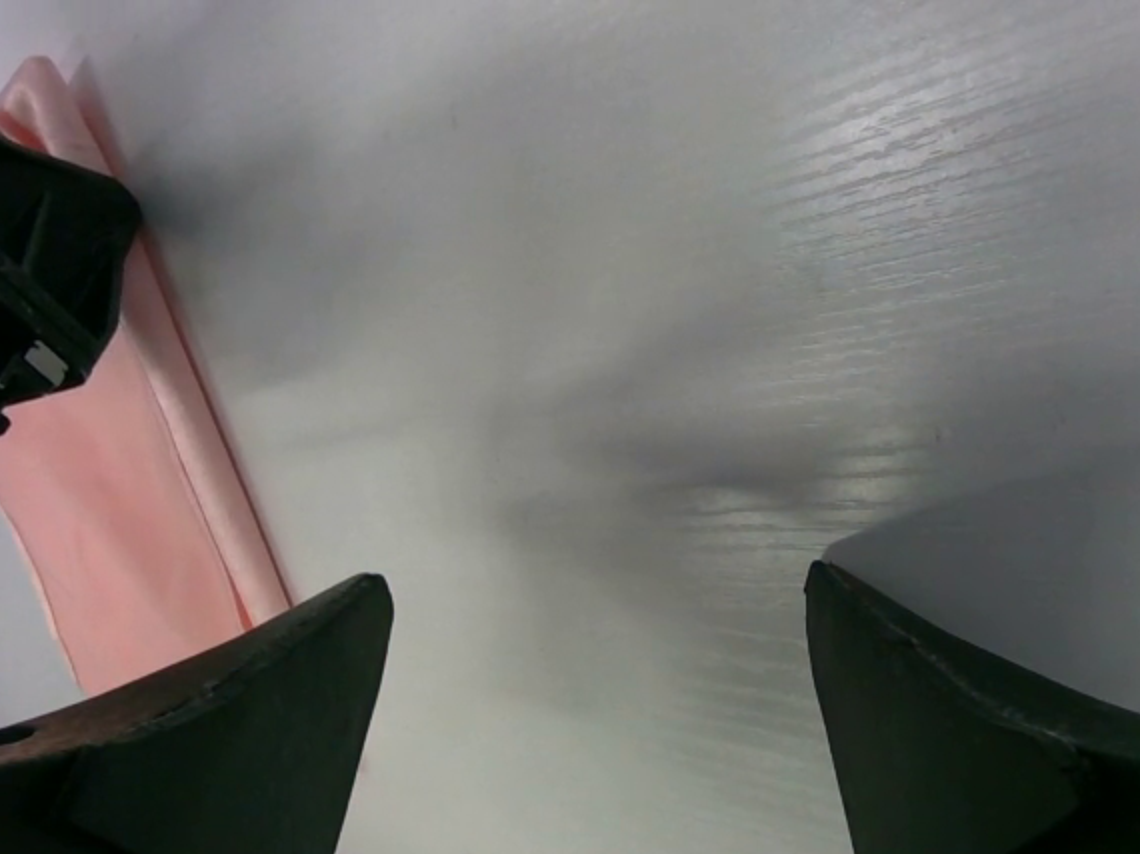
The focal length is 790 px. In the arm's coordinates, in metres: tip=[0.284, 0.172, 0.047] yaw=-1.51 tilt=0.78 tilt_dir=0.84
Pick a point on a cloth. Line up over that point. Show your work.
Cloth: pixel (115, 481)
Going straight down, the gripper lands at: (665, 543)
Offset right in the image: about -0.248 m
Offset up in the image: about -0.032 m (measured parallel to the ground, though from here the point appears above the landing spot)
Image right, in the arm's axes = (cos(yaw), sin(yaw)) = (cos(-1.51), sin(-1.51)) = (0.061, -0.998)
Image up, in the arm's axes = (-sin(yaw), cos(yaw)) = (0.998, 0.061)
Move = offset right * image right + offset up * image up = -0.248 * (0.061, -0.998) + (-0.032) * (0.998, 0.061) = (-0.047, 0.246) m
New position = tip + move = (0.284, 0.172) + (-0.047, 0.246) = (0.237, 0.418) m
Distance to move = sqrt((-0.047)^2 + 0.246^2) = 0.250 m
Lined up before the move (within 0.02 m)? 0.250 >= 0.02, so no
